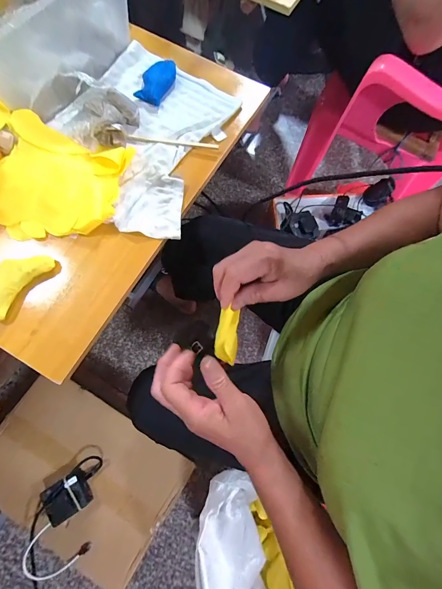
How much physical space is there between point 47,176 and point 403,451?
1.730 ft

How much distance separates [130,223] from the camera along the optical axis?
0.440 metres

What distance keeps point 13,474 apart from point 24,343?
45.6 centimetres

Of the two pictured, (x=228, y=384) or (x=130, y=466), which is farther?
(x=130, y=466)

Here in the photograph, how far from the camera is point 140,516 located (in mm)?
625

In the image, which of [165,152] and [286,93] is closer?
[165,152]

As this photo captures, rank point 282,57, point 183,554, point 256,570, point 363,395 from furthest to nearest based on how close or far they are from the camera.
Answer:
point 282,57 > point 183,554 > point 256,570 > point 363,395

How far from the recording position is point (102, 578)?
573 mm

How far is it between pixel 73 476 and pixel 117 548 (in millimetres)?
172

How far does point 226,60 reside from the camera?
1.185m

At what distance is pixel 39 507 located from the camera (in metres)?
0.600

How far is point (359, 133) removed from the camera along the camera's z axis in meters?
0.735

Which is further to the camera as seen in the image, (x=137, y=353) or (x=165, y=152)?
(x=137, y=353)

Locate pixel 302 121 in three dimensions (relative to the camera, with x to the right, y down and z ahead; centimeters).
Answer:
(32.8, -69.4, 117.2)

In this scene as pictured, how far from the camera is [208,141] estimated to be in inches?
19.41

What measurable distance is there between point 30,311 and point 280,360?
36.1 cm

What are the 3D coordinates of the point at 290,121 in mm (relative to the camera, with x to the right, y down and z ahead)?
(272, -679, 1145)

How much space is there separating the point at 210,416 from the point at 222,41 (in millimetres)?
1358

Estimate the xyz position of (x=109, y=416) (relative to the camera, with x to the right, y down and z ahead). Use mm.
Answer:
(-260, 283, 677)

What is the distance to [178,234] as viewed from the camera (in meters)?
0.444

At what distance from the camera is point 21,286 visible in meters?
0.402

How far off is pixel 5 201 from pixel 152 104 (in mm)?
287

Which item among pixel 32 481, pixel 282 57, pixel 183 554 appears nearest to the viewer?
pixel 32 481
